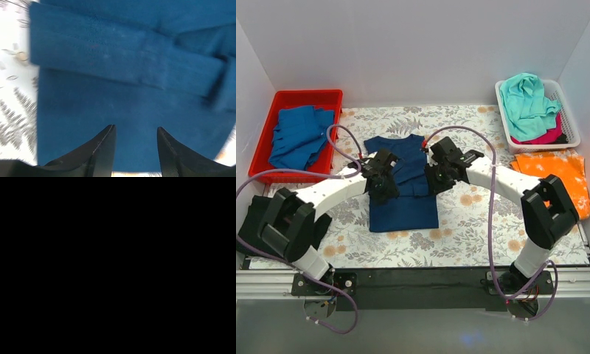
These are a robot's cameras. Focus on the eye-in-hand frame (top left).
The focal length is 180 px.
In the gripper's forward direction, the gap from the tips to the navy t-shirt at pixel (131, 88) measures 45 mm.
